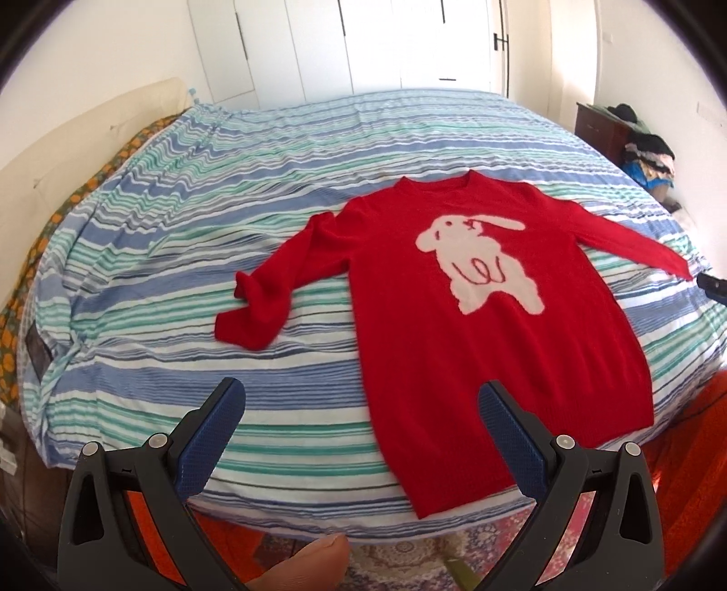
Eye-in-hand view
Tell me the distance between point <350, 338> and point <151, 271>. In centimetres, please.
44.4 cm
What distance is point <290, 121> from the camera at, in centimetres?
105.0 cm
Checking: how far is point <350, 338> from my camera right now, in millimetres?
299 mm
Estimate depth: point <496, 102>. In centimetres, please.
101.3 cm
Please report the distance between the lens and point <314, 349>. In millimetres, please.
293 mm
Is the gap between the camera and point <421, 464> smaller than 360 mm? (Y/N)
Y
